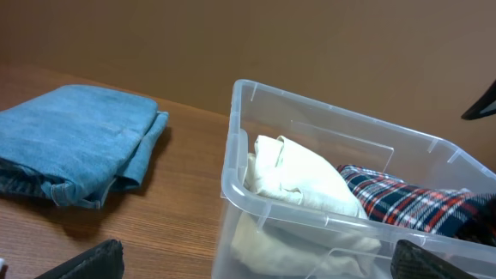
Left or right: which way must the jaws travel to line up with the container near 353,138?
right
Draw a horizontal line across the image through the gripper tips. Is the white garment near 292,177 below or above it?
above
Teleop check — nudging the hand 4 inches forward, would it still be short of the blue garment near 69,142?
yes
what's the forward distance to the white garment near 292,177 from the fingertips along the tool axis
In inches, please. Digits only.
8.6
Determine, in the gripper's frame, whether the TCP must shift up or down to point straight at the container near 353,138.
down
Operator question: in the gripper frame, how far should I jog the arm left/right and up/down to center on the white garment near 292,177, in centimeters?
3.9 to the right, 9.9 down
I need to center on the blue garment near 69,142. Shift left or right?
left
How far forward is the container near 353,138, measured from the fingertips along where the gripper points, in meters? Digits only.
0.348
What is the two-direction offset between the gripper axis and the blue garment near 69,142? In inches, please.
8.4 to the left, 2.0 down
